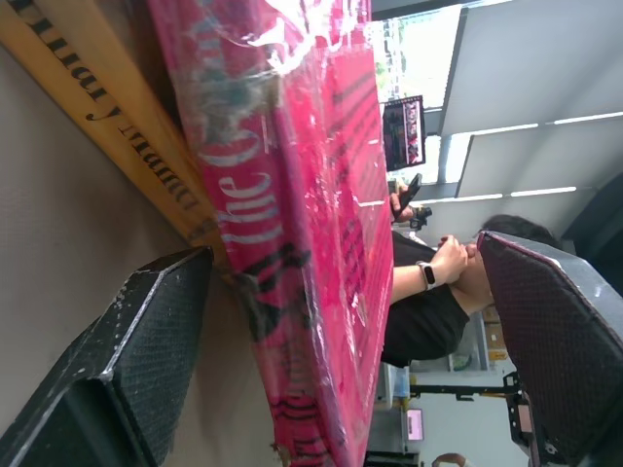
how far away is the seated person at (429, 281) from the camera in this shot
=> roughly 38 inches
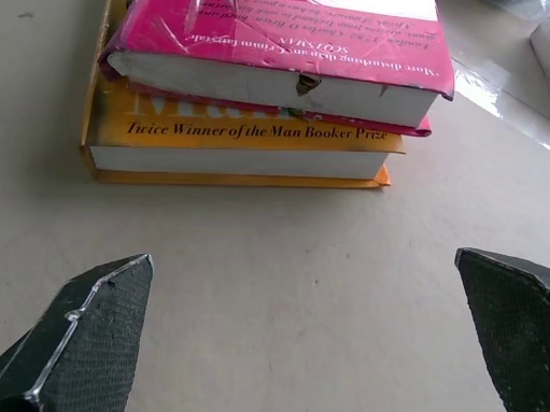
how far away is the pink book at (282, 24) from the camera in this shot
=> roughly 7 inches
